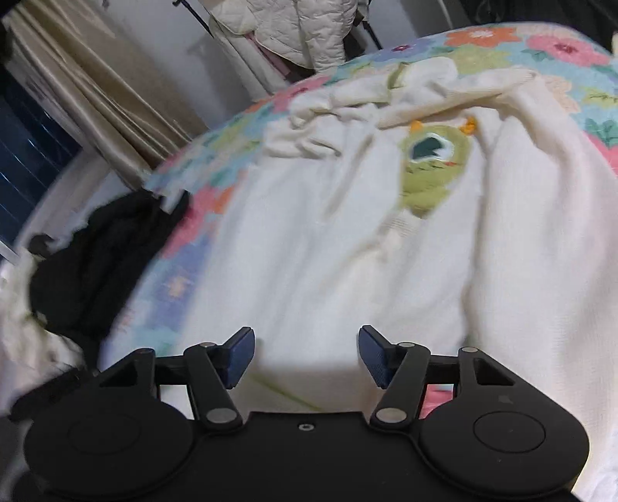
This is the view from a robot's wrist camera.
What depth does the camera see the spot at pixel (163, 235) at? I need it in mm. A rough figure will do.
Somewhere near 462 mm.
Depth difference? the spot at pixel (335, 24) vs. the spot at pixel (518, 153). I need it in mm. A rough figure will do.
The spot at pixel (335, 24) is farther by 399 mm.
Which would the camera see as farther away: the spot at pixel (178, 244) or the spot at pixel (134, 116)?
It would be the spot at pixel (134, 116).
